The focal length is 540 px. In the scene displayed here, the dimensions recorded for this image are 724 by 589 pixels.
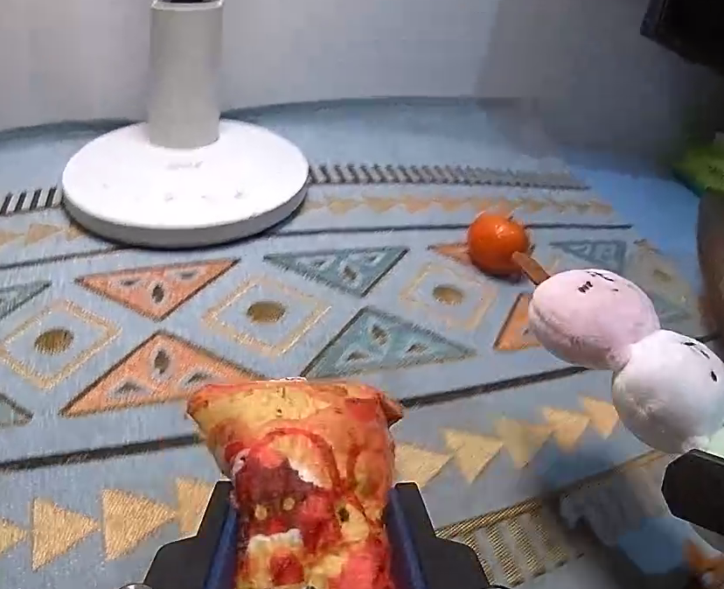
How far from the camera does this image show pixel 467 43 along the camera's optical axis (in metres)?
0.452

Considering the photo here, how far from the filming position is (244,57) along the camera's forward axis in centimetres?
39.3

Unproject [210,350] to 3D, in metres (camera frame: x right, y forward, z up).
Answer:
(-0.066, 0.228, -0.024)

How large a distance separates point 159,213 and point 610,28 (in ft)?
1.609

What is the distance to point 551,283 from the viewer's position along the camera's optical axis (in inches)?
6.55

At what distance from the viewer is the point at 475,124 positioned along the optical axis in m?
0.489

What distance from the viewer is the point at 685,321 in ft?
1.084

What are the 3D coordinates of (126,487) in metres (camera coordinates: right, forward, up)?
(-0.083, 0.168, -0.067)

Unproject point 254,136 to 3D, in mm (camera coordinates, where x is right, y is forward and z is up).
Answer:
(-75, 372, 115)

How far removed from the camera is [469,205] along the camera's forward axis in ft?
1.265

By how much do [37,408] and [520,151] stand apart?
1.510 feet

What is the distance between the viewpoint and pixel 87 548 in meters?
0.146

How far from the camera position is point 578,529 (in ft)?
0.617

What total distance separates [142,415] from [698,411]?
0.194 metres

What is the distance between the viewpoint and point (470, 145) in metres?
0.475

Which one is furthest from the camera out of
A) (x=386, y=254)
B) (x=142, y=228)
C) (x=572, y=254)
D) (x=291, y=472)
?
(x=572, y=254)

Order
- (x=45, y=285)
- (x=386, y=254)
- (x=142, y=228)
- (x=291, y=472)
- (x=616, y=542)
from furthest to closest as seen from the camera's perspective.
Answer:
(x=386, y=254) > (x=142, y=228) > (x=45, y=285) > (x=616, y=542) > (x=291, y=472)

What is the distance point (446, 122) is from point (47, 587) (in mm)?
465

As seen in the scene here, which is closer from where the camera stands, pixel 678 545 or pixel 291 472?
pixel 291 472

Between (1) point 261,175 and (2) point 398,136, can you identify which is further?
(2) point 398,136

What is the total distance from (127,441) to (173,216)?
136 mm

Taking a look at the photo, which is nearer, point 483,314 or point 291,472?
point 291,472

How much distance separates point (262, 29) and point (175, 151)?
133mm
